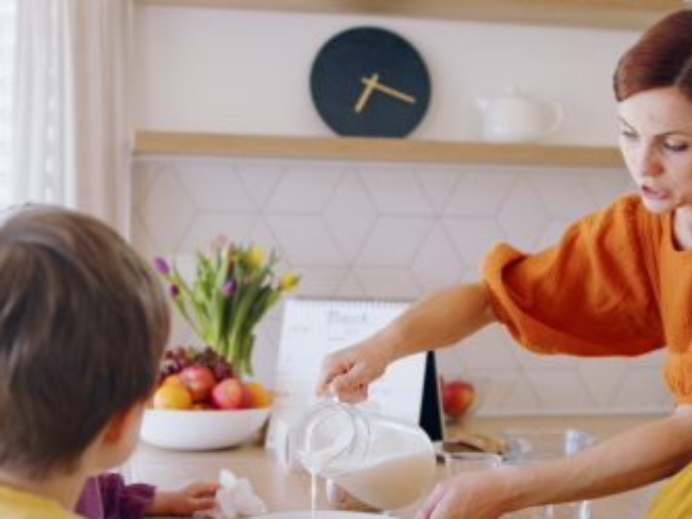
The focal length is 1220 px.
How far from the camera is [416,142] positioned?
9.61 feet

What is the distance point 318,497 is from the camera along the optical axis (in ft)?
6.06

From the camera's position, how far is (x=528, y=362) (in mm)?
3206

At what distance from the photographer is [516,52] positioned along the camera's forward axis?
3211 mm

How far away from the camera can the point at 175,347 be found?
2.92 metres

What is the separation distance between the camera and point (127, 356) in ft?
2.97

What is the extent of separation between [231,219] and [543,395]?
943mm

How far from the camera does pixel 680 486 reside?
4.61ft

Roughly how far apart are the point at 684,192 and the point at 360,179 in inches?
61.2

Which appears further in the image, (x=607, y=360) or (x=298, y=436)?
(x=607, y=360)

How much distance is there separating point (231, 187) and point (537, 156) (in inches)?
30.2

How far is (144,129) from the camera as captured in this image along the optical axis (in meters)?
3.01

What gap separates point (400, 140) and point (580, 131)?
0.59 metres

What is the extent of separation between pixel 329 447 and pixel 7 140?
4.82ft

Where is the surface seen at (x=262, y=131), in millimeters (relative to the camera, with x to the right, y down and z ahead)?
(-207, -319, 3080)

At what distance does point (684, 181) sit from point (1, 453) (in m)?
1.07

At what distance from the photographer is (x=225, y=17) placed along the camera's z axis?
308cm

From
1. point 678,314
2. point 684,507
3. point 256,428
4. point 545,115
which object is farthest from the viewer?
point 545,115

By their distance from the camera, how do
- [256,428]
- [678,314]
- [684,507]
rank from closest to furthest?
[684,507] → [678,314] → [256,428]

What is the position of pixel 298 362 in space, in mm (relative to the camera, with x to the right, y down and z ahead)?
(-102, 221, 2630)

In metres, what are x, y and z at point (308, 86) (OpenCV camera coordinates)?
(-0.09, -0.44, 3.11)

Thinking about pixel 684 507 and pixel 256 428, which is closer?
pixel 684 507
